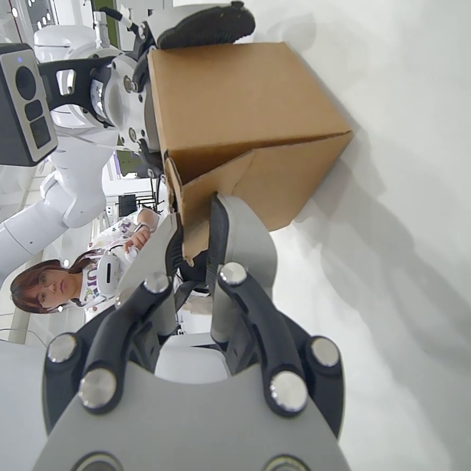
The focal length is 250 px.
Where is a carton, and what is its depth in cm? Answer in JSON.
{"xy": [243, 114], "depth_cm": 10.9}
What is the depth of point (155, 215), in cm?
102.8
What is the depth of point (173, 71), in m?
0.122
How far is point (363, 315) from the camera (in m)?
0.120
